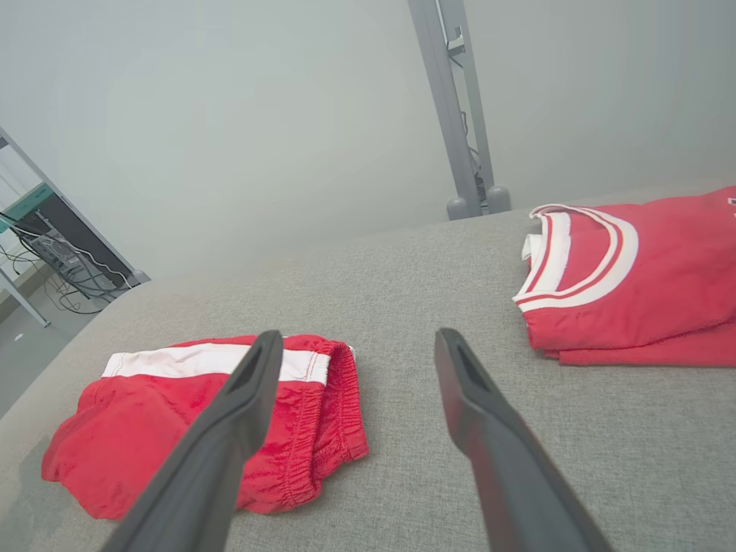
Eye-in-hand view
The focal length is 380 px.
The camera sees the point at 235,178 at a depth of 828 mm.
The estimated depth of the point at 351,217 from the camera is 826 mm.
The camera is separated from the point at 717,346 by 219 mm.
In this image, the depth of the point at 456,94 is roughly 636 mm.
